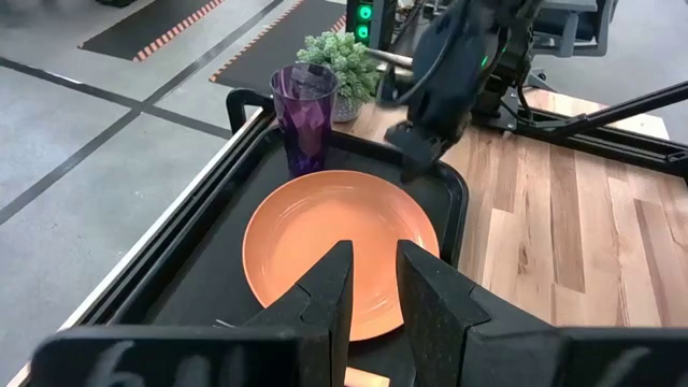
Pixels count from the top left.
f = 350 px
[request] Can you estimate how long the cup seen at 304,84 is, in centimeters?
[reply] 15.9 cm end to end.
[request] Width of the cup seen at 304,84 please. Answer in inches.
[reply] It's about 2.8 in across.
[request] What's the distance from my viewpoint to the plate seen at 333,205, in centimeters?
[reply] The plate seen at 333,205 sits about 52.3 cm away.
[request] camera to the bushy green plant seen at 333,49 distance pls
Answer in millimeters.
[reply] I'd say 565 mm.
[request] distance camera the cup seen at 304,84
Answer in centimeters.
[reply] Maybe 50.5 cm.
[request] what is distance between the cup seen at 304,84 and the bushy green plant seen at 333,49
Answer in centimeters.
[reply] About 10.4 cm.
